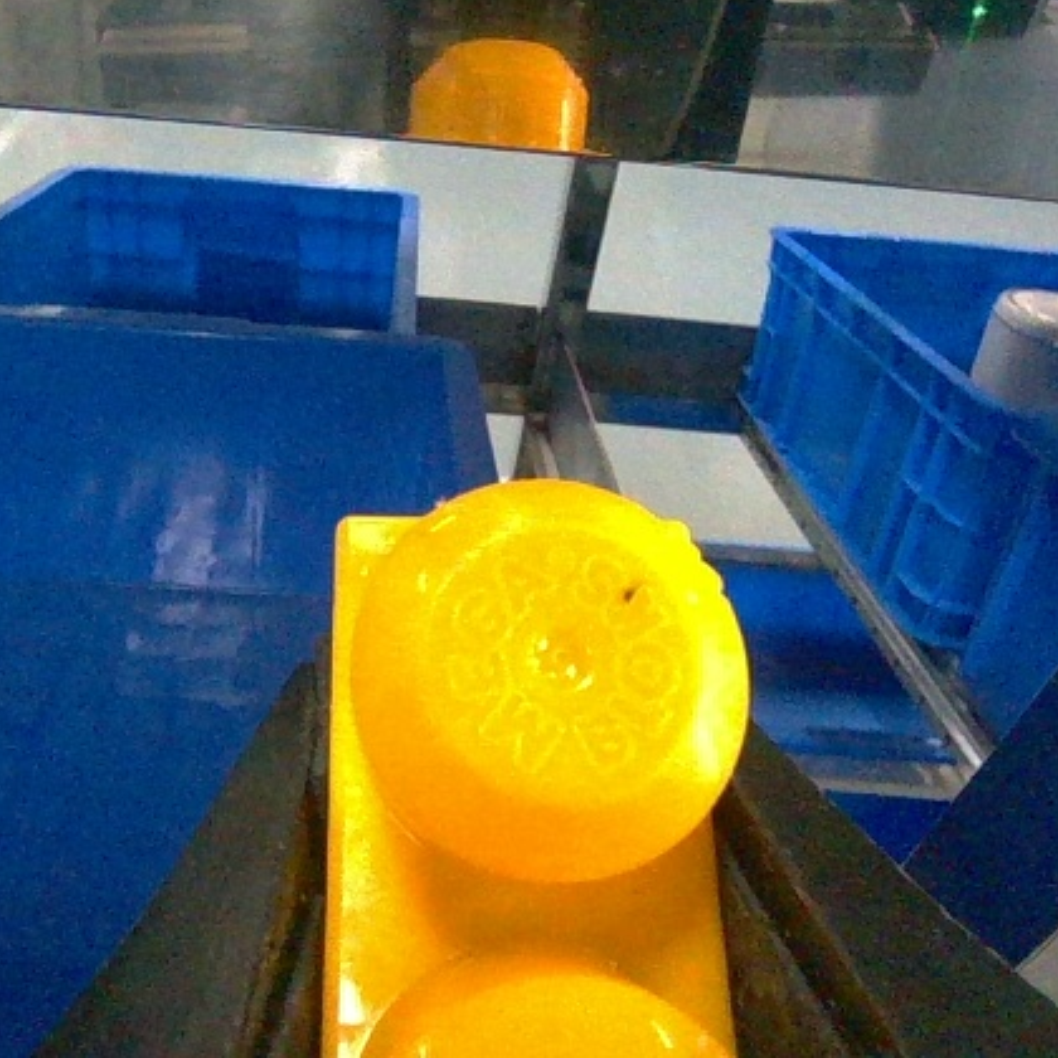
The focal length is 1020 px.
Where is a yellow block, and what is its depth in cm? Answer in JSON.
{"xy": [540, 681], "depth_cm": 6.6}
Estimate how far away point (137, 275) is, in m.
0.984
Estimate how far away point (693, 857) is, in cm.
7.7
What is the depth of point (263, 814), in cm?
7.3
